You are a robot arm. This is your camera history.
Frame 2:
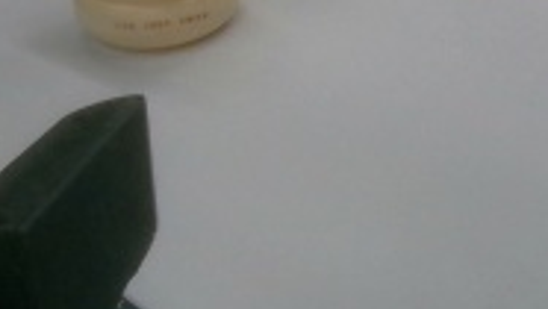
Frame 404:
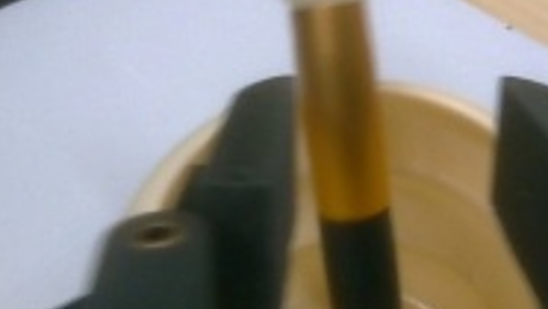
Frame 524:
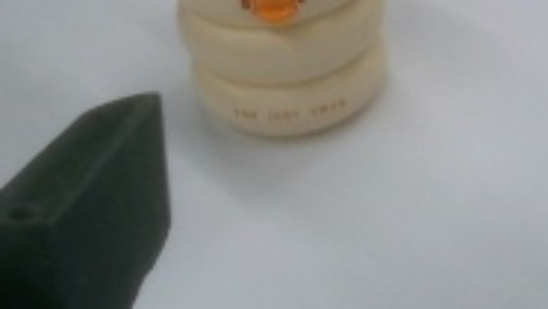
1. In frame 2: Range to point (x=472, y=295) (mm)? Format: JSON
{"estimate_mm": 236}
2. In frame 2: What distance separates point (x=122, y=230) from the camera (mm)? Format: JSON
{"estimate_mm": 89}
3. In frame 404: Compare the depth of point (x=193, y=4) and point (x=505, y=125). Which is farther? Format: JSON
{"estimate": "point (x=193, y=4)"}
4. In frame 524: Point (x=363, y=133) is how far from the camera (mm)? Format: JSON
{"estimate_mm": 317}
